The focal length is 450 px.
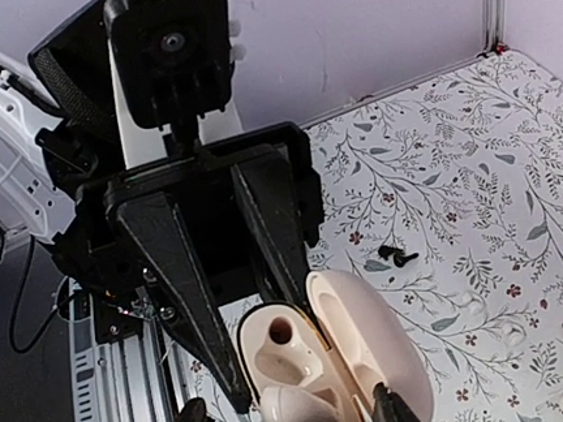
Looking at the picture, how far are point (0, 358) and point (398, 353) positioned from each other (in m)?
0.680

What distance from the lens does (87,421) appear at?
0.477m

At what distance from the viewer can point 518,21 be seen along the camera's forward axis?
2.245ft

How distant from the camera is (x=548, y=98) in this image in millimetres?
624

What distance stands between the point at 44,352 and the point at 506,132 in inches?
29.53

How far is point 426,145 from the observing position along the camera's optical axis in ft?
2.057

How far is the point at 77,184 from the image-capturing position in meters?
0.282

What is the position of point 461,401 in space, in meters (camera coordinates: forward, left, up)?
(0.399, -0.182, -0.196)

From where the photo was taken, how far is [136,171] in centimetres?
17.2

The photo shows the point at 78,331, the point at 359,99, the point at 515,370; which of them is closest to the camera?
the point at 515,370

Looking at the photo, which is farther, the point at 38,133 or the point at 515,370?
the point at 515,370

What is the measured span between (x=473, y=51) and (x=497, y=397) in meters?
0.668

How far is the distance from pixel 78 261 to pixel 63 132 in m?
0.250

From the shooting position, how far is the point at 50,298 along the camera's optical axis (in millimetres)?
614

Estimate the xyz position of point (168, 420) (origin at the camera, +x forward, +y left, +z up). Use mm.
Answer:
(463, 129, -241)

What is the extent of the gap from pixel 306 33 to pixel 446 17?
10.74 inches

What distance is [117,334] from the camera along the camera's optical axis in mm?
545

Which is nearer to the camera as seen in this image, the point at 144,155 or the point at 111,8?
the point at 111,8

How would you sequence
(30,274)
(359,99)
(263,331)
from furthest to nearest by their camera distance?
(359,99) > (30,274) > (263,331)

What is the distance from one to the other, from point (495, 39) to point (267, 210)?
0.809 meters

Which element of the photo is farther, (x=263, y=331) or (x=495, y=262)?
(x=495, y=262)

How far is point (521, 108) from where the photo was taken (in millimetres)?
624

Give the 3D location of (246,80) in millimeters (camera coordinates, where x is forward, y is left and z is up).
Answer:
(701, 57, 213)
